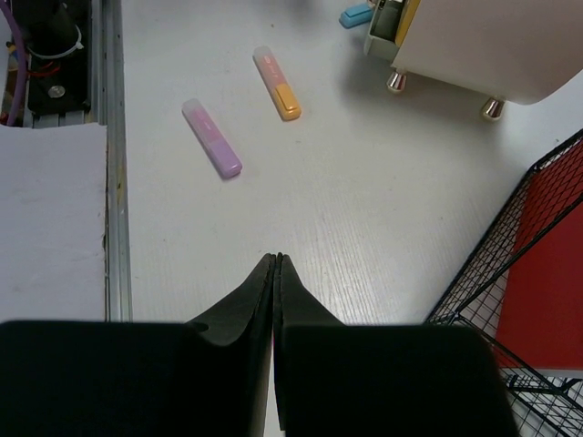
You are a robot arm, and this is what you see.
<question>From the camera's viewpoint, is the spot at pixel (53, 173) closer in than the spot at pixel (25, 400)? (Y/N)</question>
<answer>N</answer>
<question>Camera distance of the spot at pixel (546, 166)?</question>
<answer>40.9 centimetres</answer>
<question>Report the depth difference of the spot at pixel (130, 112) with respect to the spot at pixel (14, 298).</question>
<answer>9.2 centimetres</answer>
<question>distance camera the spot at pixel (175, 133)</question>
<answer>43.1 centimetres</answer>
<question>Is the spot at pixel (233, 167) in excess of 70 centimetres from the lens? (Y/N)</question>
<answer>N</answer>
